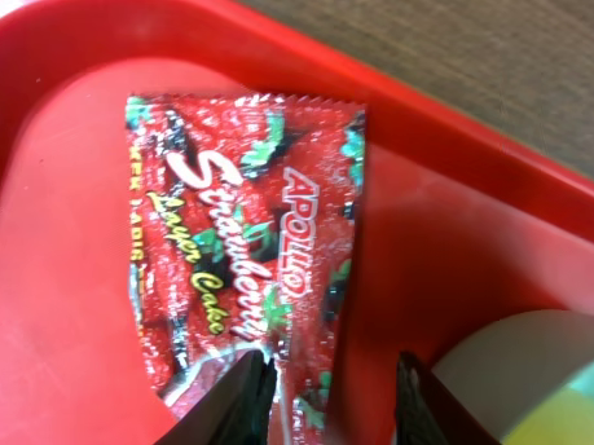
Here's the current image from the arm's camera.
**closer one? the point at column 30, row 221 / the point at column 425, row 400
[A] the point at column 30, row 221
[B] the point at column 425, row 400**
B

**Estimate, in the real 3D scene, the distance from the point at column 417, row 133 to the point at column 405, row 175.**
0.015 m

**Please report the distance between the lens and the point at column 405, row 175.
[A] 0.079 m
[B] 0.032 m
[C] 0.050 m
[D] 0.123 m**
D

